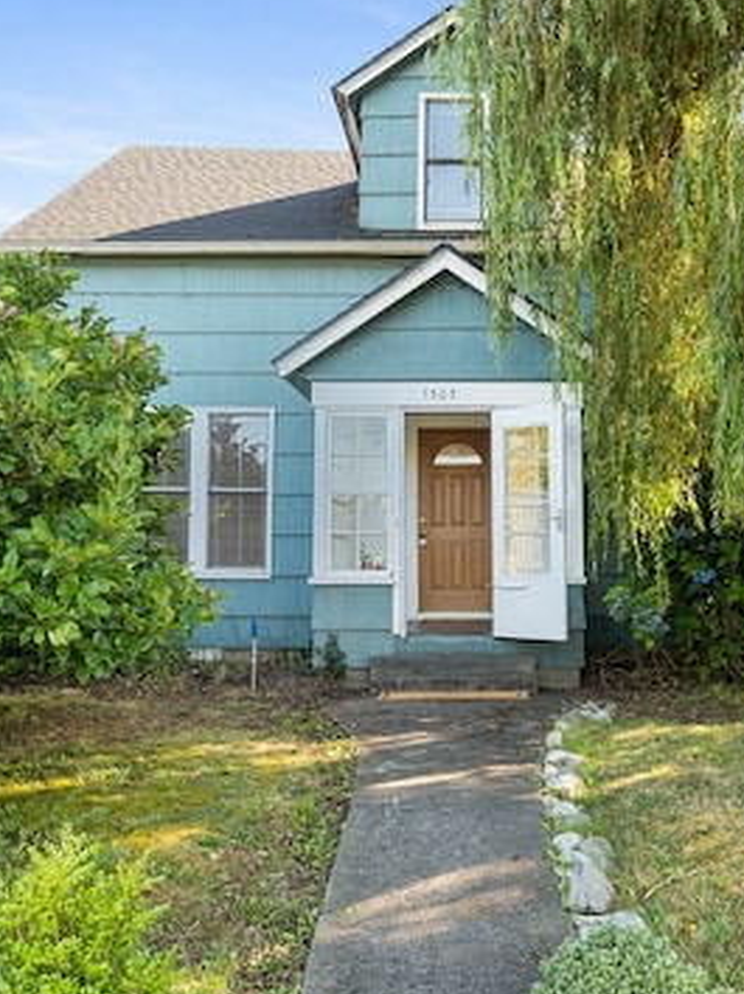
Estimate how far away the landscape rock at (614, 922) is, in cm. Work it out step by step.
Edges: (574, 927), (643, 918)
Actual size ≈ 26.8 cm
Size in pixels = √((643 − 574)² + (927 − 918)²) = 70 px
Focal length ≈ 860 px
Depth = focal length × actual size / size in pixels = 860 × 26.8 / 70 = 329.3 cm
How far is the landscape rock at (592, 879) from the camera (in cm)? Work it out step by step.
Edges: (585, 854), (585, 914)
Actual size ≈ 24.7 cm
Size in pixels = 914 − 854 = 60 px
Depth = focal length × actual size / size in pixels = 860 × 24.7 / 60 = 354.0 cm
